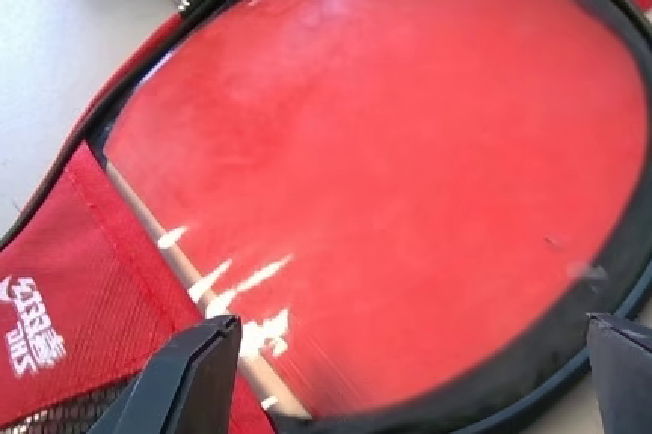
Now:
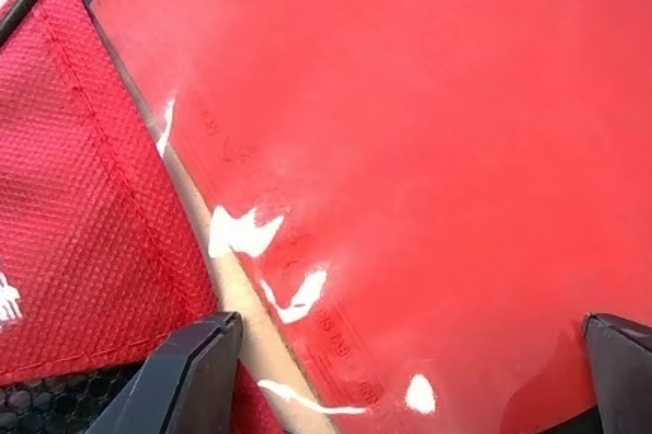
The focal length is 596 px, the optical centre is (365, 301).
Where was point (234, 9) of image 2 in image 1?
[194, 128]
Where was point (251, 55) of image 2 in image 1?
[208, 156]
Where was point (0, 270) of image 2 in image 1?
[52, 327]
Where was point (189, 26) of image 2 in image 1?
[165, 146]
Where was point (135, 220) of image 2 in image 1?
[133, 276]
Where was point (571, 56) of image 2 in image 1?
[441, 103]
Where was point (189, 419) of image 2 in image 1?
on the gripper
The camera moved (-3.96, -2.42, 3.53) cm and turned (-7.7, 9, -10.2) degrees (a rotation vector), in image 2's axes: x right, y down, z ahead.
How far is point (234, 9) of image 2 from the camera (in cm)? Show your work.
In image 1: (194, 128)
Lens distortion: small
With the camera's turn undone = (194, 128) rotated by (7.7, -9, 10.2) degrees = (120, -16)
Shift in x = 120 − 234 = -114 px
Pixels from centre = 120 − 365 = -245 px
Depth = (focal length × move right − pixels from centre × move ahead) / shift = (596 × (-3.96) − (-245) × 3.53) / (-114) = (-2360.16 − (-864.85)) / (-114) = -1495.31 / (-114) = 13.1 cm
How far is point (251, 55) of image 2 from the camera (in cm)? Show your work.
In image 1: (208, 156)
Lens distortion: small
With the camera's turn undone = (208, 156) rotated by (7.7, -9, 10.2) degrees = (132, 20)
Shift in x = 132 − 251 = -119 px
Pixels from centre = 132 − 365 = -233 px
Depth = (focal length × move right − pixels from centre × move ahead) / shift = (596 × (-3.96) − (-233) × 3.53) / (-119) = (-2360.16 − (-822.49)) / (-119) = -1537.67 / (-119) = 12.9 cm
